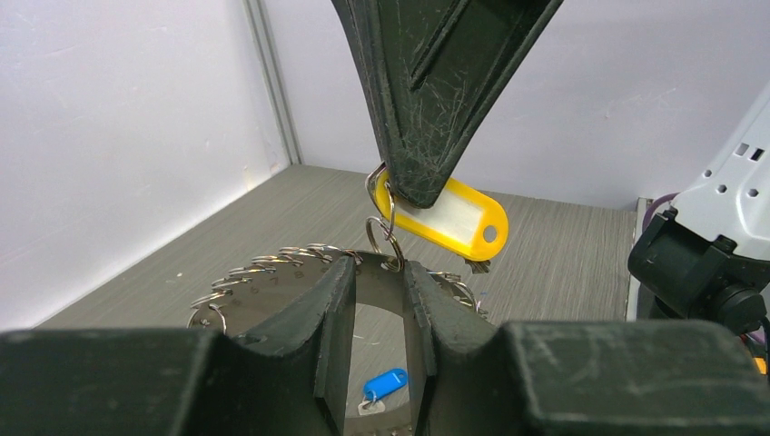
left or right to line up w/ the yellow tag seen at (463,224)? -> right
In 3D, how far are the fingertips from the blue tag seen at (389,381)? -> 288 millimetres
